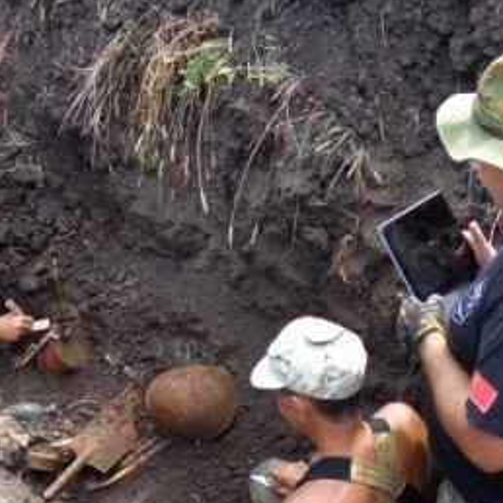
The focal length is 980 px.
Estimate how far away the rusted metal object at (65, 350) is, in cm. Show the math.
Opposite edges: (38, 353), (93, 353)
True span ≈ 25.0 cm
Span in pixels = 93 − 38 = 55 px
Distance = focal length × true span ÷ span in pixels = 980 × 25.0 ÷ 55 = 445.5 cm
